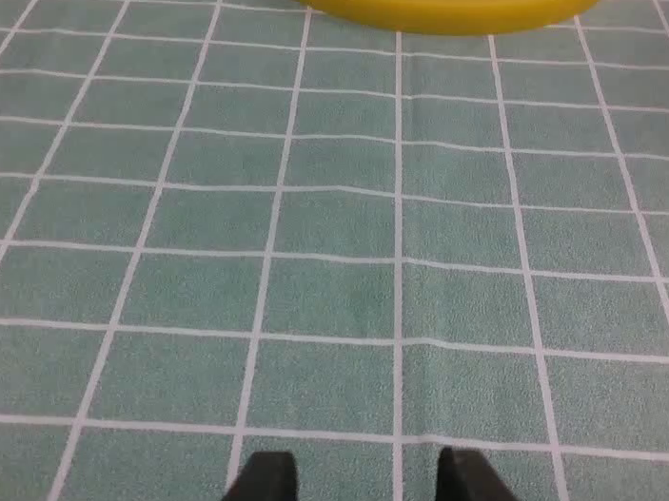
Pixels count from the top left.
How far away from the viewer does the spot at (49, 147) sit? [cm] Its depth is about 37.3 centimeters.
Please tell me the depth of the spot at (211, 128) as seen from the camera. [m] The camera is 0.389 meters from the spot at (211, 128).
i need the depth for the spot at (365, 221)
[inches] The spot at (365, 221) sits about 13.5 inches away.
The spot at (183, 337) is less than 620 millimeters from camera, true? yes
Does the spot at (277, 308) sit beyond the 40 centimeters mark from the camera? no
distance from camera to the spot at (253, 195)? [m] Looks like 0.353 meters.
